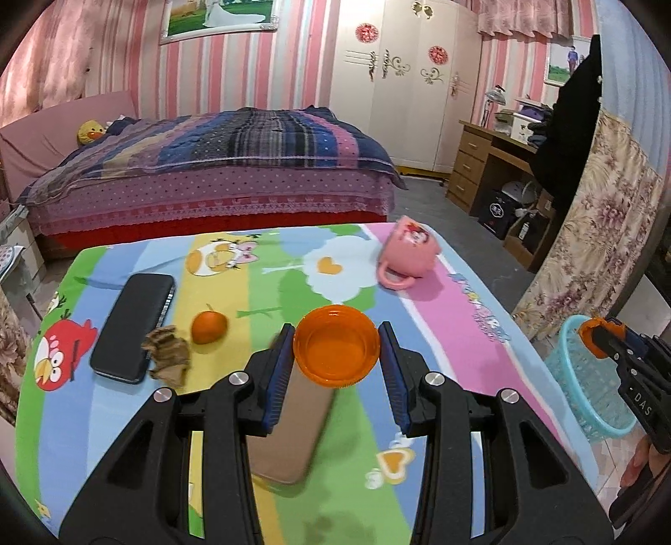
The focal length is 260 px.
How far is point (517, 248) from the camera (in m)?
1.438
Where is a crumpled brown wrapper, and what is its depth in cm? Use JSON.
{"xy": [168, 355], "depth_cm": 20.0}
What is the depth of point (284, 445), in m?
0.172
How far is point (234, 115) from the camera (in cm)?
163.4
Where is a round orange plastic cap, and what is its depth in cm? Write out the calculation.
Location: (336, 351)
Opposite edges: (300, 321), (370, 371)
Apparent size = √((370 − 300)² + (371 − 321)²) = 86 px
Actual size ≈ 3.9 cm
Depth = focal length × actual size / apparent size = 260 × 3.9 / 86 = 11.8 cm
